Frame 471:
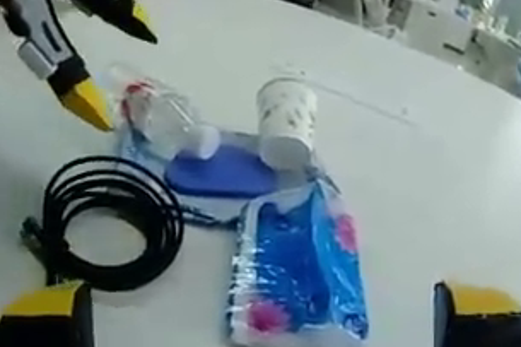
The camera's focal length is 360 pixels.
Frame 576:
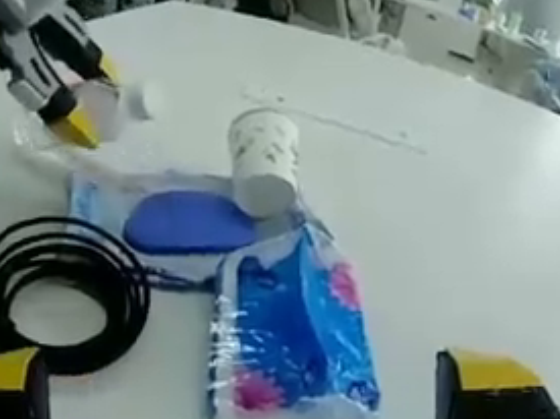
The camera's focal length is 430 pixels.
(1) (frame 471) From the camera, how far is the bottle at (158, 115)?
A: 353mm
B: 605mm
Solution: A: 353mm
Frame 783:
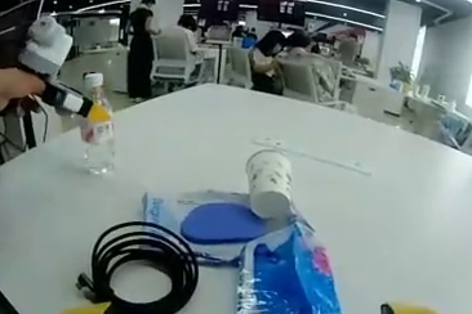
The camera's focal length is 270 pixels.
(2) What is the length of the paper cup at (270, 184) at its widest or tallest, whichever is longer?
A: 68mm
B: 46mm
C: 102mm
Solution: C: 102mm
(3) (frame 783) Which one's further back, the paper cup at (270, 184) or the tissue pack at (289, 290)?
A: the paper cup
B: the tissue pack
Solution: A: the paper cup
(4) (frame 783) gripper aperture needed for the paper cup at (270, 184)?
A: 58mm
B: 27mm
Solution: A: 58mm
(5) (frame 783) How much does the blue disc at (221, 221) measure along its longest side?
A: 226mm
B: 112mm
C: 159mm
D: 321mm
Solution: B: 112mm
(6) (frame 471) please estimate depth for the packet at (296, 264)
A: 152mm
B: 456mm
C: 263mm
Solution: C: 263mm
